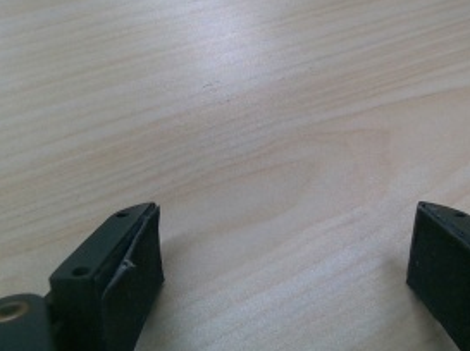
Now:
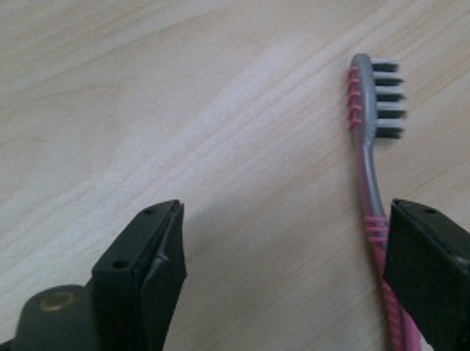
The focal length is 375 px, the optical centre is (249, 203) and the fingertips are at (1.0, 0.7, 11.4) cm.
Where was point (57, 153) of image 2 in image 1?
[331, 180]
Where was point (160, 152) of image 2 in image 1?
[434, 191]
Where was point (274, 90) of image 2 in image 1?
out of view
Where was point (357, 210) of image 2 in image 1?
out of view
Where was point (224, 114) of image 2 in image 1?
out of view
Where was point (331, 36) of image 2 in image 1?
out of view
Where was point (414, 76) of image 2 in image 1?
out of view
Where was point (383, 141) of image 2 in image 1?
out of view
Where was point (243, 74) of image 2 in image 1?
out of view
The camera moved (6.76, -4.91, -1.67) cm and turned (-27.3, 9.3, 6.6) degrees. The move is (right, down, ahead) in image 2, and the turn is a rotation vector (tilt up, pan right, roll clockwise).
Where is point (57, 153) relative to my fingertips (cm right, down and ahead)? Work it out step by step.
Match in image 1: (331, 180)
Lens distortion: small
With the camera's turn undone = (331, 180) rotated by (27.3, -9.3, -6.6) degrees = (261, -25)
Disparity in x = 261 - 57 = 204 px
Pixels from centre = 261 - 249 = 12 px
Depth = (focal length · move right - pixels from centre · move ahead) / disparity = (375 · 6.76 - 12 · (-1.67)) / 204 = (2535 - (-20.04)) / 204 = 2555.04 / 204 = 12.5 cm
Right of the camera = (x - centre x) · depth / focal length = (57 - 249) · 12.5 / 375 = -6.4 cm
Down from the camera = (y - centre y) · depth / focal length = (153 - 203) · 12.5 / 375 = -1.7 cm
Offset = (right, down, depth) - fingertips = (-6.4, -1.7, 12.5) - (1.0, 0.7, 11.4) = (-7.4, -2.4, 1.1) cm
Would the fingertips close on that exact spot? no
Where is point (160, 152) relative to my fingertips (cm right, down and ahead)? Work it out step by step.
Match in image 1: (434, 191)
Lens distortion: small
With the camera's turn undone = (434, 191) rotated by (27.3, -9.3, -6.6) degrees = (370, -19)
Disparity in x = 370 - 160 = 210 px
Pixels from centre = 370 - 249 = 121 px
Depth = (focal length · move right - pixels from centre · move ahead) / disparity = (375 · 6.76 - 121 · (-1.67)) / 210 = (2535 - (-202.07)) / 210 = 2737.07 / 210 = 13.0 cm
Right of the camera = (x - centre x) · depth / focal length = (160 - 249) · 13.0 / 375 = -3.1 cm
Down from the camera = (y - centre y) · depth / focal length = (152 - 203) · 13.0 / 375 = -1.8 cm
Offset = (right, down, depth) - fingertips = (-3.1, -1.8, 13.0) - (1.0, 0.7, 11.4) = (-4.1, -2.5, 1.6) cm
Would the fingertips close on that exact spot? no
